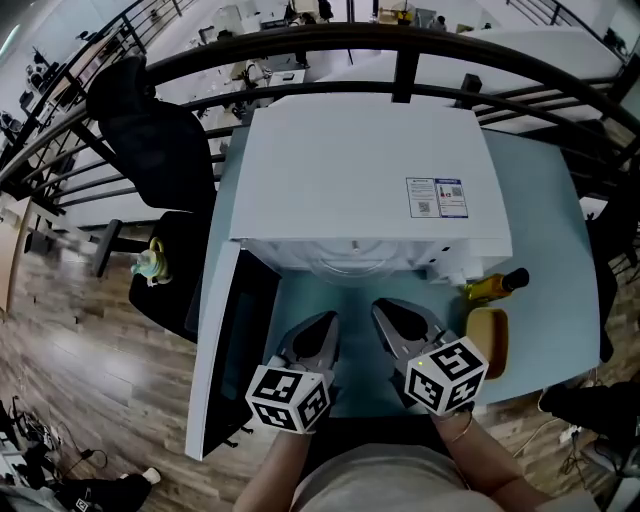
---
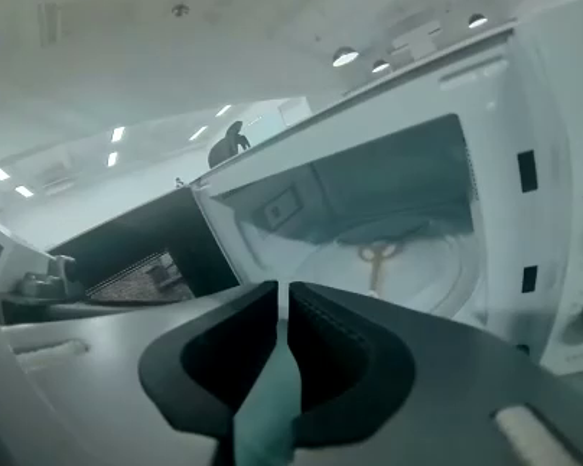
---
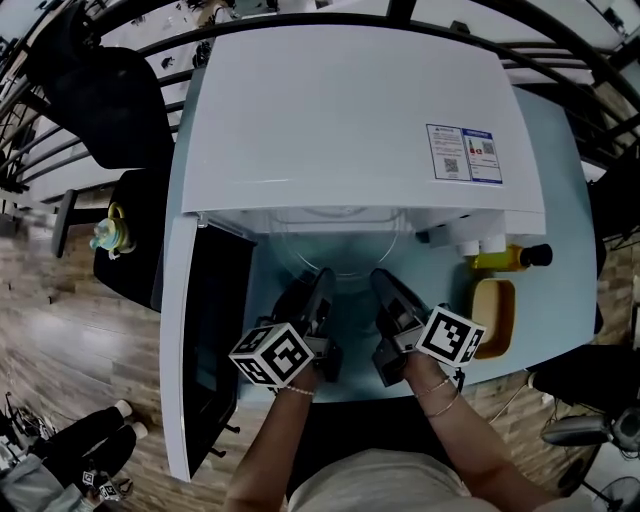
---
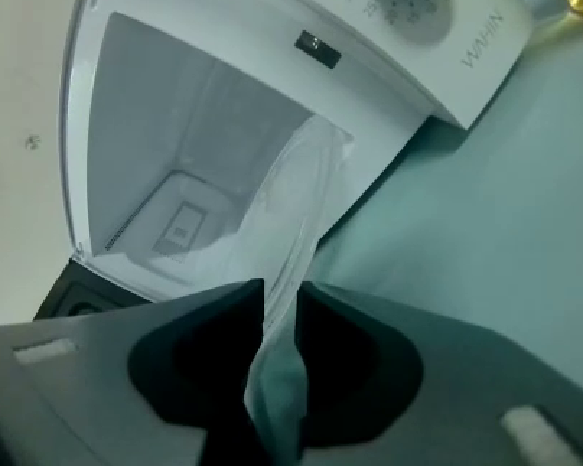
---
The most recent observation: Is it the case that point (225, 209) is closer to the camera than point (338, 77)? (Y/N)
N
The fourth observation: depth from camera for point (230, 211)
~42.9 cm
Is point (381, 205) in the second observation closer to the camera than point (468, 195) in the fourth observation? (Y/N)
N
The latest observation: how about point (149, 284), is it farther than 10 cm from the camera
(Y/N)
Y
